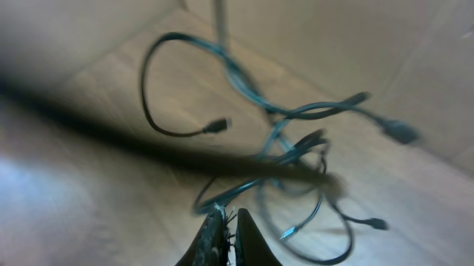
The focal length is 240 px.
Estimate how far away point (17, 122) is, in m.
0.68
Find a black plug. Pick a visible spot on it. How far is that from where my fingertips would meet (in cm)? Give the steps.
Where the fingertips would meet: at (234, 219), depth: about 9.5 cm
Black plug: at (218, 125), depth: about 55.5 cm
Forward = object depth - fingertip depth = 55.5 - 9.5 = 46.0 cm
Right of the fingertips: about -3.8 cm
Down from the fingertips: about -4.8 cm
Straight-line distance = sqrt(forward^2 + right^2 + down^2) = sqrt(46.0^2 + (-3.8)^2 + (-4.8)^2) = 46.4 cm
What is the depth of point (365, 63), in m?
0.43
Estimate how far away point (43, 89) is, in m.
0.72
